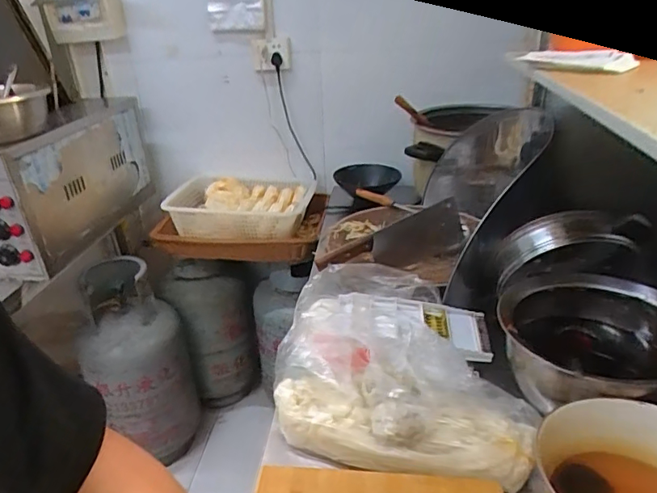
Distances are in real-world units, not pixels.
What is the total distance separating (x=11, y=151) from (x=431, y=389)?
3.054ft

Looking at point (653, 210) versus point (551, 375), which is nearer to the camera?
point (551, 375)

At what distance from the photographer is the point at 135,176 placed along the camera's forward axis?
1.401 metres

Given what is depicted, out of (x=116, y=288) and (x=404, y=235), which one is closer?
(x=404, y=235)

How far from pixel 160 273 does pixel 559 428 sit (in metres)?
1.235

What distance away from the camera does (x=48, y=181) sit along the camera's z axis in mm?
1054

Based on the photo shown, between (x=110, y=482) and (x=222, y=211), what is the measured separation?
105.6cm

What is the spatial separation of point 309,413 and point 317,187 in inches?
35.19

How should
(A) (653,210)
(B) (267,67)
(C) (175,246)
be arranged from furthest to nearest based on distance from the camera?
(C) (175,246)
(B) (267,67)
(A) (653,210)

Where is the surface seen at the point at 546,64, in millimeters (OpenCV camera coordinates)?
(343, -289, 826)

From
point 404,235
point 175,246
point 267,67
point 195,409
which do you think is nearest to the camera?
point 404,235

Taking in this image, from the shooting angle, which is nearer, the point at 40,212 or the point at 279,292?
the point at 40,212

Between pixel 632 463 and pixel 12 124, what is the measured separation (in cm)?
119.1

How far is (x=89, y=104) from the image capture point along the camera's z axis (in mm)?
1387

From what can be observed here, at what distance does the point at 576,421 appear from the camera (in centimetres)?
63.9

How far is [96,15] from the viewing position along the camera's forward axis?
119.0 centimetres

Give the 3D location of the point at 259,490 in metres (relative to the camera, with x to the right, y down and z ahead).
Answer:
(-0.088, 0.308, 0.630)

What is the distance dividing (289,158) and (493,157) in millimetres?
537

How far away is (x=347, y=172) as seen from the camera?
1526 mm

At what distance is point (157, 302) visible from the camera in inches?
55.62

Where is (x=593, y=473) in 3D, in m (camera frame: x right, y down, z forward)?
(0.326, 0.281, 0.649)

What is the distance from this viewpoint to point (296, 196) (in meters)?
1.445

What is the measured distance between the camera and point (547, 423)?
0.647m
